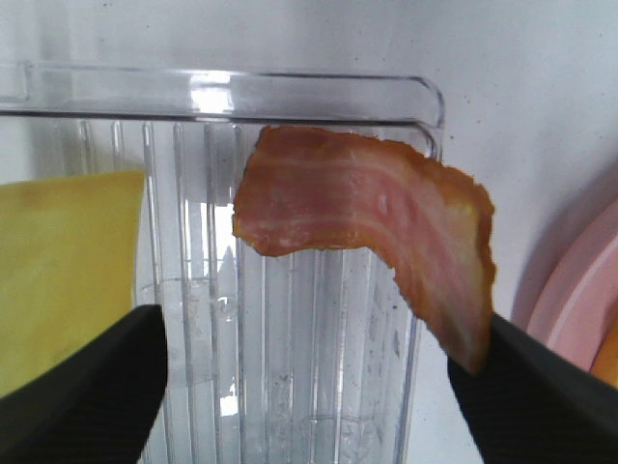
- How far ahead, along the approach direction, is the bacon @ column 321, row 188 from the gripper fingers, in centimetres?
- 6.5 cm
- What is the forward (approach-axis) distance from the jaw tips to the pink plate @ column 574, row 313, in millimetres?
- 75 mm
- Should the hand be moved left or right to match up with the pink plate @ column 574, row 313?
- right
